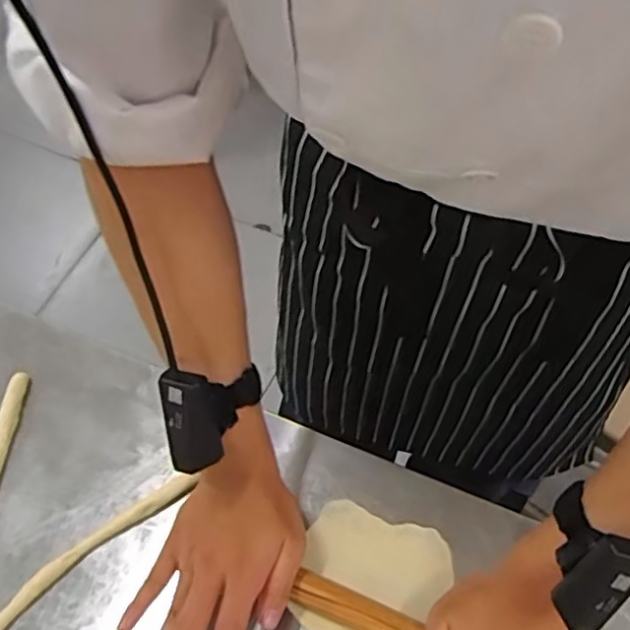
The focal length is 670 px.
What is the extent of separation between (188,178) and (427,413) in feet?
1.51

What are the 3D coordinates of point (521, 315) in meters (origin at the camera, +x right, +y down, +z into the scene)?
(0.182, 0.001, 0.583)

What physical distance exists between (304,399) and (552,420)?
0.33 metres

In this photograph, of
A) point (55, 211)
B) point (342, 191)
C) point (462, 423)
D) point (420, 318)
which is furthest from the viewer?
point (55, 211)

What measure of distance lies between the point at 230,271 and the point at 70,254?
136.0 cm

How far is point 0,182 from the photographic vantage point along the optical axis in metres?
1.83

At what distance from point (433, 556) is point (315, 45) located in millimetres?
401

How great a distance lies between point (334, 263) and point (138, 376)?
0.22 m

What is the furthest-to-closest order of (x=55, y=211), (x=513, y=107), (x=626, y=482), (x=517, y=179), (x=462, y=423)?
(x=55, y=211) > (x=462, y=423) > (x=626, y=482) > (x=517, y=179) > (x=513, y=107)

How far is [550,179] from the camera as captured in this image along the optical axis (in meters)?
0.33

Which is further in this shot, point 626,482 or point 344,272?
point 344,272

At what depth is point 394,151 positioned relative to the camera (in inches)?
13.13

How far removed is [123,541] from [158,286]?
25.0 cm

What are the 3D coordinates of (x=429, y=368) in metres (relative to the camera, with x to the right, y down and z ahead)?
(0.122, 0.057, 0.698)

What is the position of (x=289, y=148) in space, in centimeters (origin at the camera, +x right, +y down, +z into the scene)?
(-2.0, -14.4, 61.5)

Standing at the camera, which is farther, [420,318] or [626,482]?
[420,318]

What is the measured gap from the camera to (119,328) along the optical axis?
1.48 metres

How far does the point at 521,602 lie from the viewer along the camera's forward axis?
436mm

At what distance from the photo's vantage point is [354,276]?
63.1 centimetres

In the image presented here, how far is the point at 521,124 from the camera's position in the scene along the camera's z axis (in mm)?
286

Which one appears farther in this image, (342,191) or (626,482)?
(342,191)

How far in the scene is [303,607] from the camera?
0.51m

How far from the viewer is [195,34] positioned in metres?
0.38
